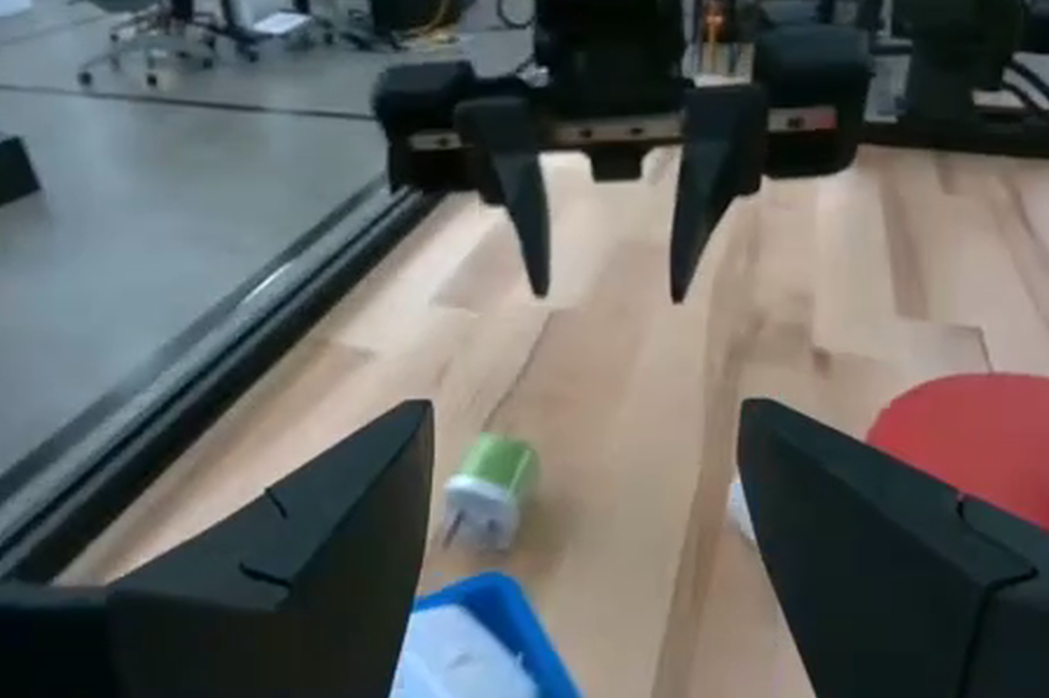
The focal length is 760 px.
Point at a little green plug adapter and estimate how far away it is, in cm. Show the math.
Position in the image: (487, 493)
Edges: (484, 548), (494, 434)
Apparent size = √((494 − 484)² + (548 − 434)²) = 114 px
Physical size ≈ 4.4 cm
Depth = focal length × physical size / apparent size = 760 × 4.4 / 114 = 29.3 cm
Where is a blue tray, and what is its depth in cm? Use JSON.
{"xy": [494, 598], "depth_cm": 20.5}
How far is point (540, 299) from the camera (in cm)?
44.6
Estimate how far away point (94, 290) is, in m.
2.109
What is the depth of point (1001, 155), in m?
0.604
